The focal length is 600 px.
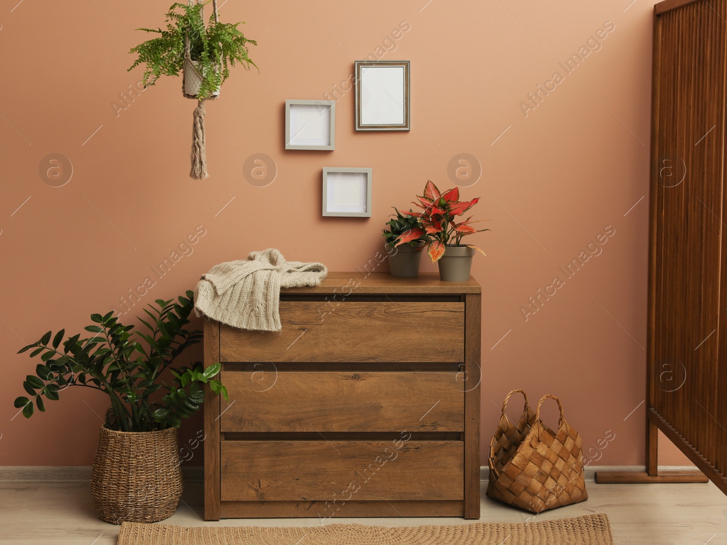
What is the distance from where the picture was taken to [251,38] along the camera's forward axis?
91.6 inches

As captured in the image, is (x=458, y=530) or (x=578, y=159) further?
(x=578, y=159)

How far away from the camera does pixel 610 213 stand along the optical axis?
7.89 feet

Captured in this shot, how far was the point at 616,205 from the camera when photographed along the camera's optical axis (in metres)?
2.40

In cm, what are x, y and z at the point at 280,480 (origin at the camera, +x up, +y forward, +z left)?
(-71, 206, 28)

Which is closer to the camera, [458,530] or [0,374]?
[458,530]

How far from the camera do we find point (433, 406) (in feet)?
6.73

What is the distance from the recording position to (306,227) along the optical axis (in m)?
2.39

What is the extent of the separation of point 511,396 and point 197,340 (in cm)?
126

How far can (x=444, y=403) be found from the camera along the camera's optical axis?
2.05 meters

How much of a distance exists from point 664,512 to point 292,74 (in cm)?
212

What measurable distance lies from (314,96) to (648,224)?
1413mm

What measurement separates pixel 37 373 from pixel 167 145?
3.15ft

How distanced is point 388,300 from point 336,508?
0.75m

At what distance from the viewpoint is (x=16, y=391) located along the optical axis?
2.42 metres

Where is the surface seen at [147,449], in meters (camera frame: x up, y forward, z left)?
(-0.59, 2.02, 0.72)

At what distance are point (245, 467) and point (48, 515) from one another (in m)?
0.75

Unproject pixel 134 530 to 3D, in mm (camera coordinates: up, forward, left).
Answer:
(-846, 1981, 752)

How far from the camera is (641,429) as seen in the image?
247cm

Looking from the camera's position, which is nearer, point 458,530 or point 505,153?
point 458,530

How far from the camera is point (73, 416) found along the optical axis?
2.43 meters
